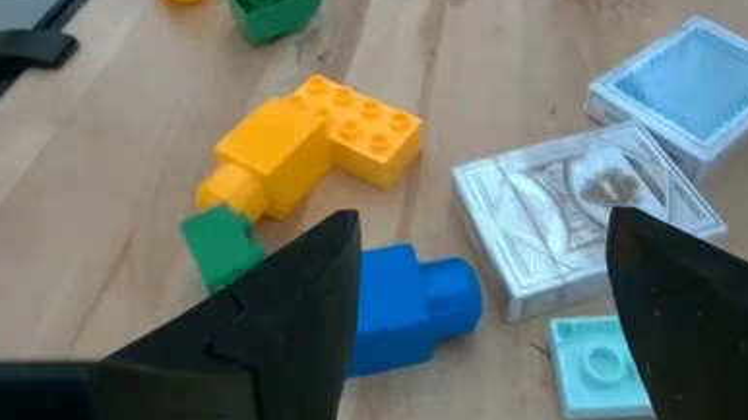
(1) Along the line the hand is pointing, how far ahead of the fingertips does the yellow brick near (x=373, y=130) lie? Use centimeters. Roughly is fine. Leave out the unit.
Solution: 17
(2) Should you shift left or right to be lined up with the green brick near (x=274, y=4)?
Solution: left
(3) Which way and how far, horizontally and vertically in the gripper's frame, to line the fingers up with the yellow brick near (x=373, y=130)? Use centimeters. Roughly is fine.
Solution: left: 3, down: 5
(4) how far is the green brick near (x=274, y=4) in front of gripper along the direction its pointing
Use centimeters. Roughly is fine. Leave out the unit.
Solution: 26
